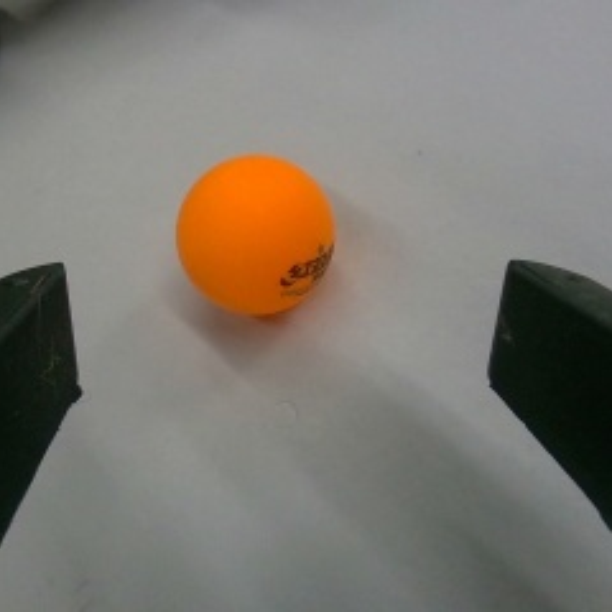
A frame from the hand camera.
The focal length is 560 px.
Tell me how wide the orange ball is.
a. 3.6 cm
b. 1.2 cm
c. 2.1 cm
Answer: a
